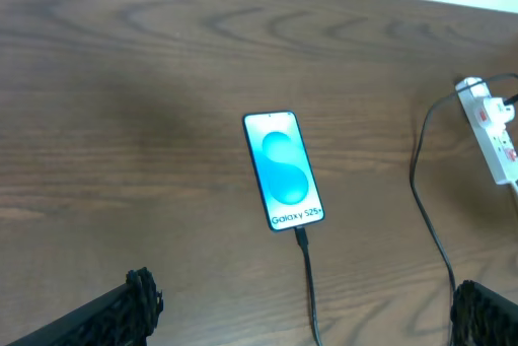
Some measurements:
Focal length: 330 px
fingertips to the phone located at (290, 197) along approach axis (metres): 0.295
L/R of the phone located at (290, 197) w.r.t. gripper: left
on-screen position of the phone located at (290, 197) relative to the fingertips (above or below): above
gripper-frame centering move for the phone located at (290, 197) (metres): 0.019 left, 0.128 down
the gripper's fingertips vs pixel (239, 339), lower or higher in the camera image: higher
